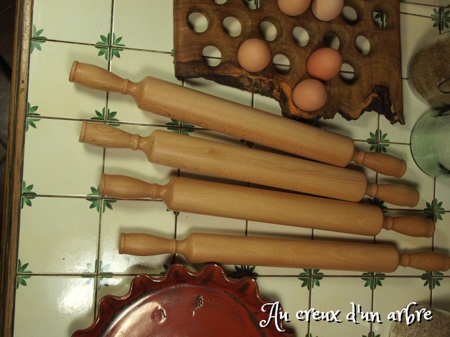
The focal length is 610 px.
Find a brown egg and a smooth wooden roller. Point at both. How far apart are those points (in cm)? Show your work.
Brown egg: at (253, 55), depth ≈ 79.9 cm
Smooth wooden roller: at (248, 164), depth ≈ 78.0 cm
Difference across the image ≈ 14.4 cm
Depth difference = 79.9 - 78.0 = 1.9 cm
Total distance = √(difference across the image² + depth difference²) = √(14.4² + 1.9²) = 14.5 cm
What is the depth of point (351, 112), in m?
0.85
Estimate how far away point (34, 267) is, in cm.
81.2
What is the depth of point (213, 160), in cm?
76.8
